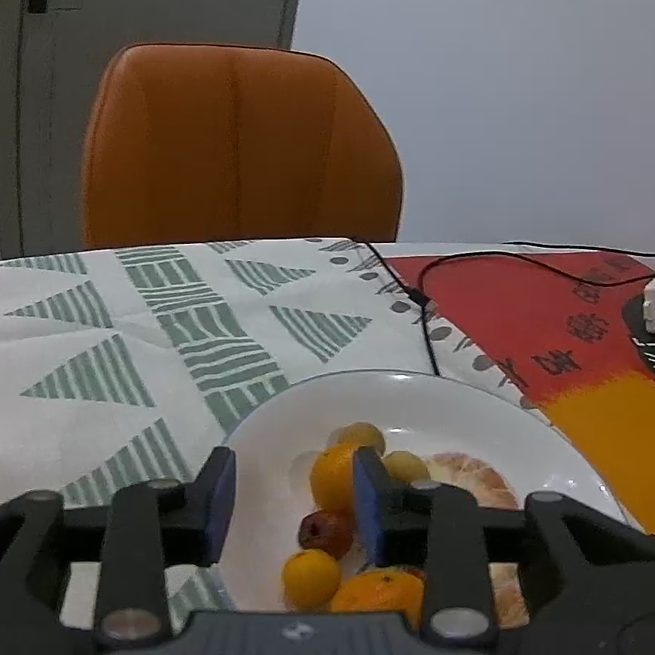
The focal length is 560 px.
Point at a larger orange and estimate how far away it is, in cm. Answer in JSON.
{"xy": [333, 464], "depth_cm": 25.6}
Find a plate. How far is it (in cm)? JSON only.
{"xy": [424, 414], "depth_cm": 31.2}
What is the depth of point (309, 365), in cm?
37.1
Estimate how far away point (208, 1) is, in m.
1.439
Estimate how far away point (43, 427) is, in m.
0.284
